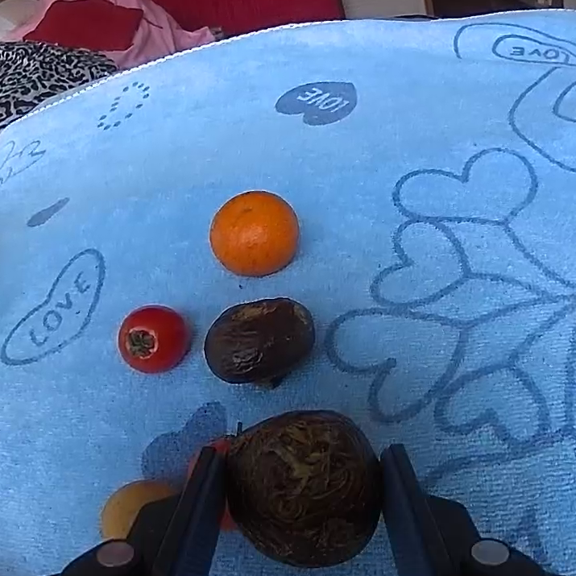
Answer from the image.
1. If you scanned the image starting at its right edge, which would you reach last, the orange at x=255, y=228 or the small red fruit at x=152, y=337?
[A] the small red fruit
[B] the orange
A
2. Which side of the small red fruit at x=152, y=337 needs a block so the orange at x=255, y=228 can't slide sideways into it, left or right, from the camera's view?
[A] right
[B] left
A
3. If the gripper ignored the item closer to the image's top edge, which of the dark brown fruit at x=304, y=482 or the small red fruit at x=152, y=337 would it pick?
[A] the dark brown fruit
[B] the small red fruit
A
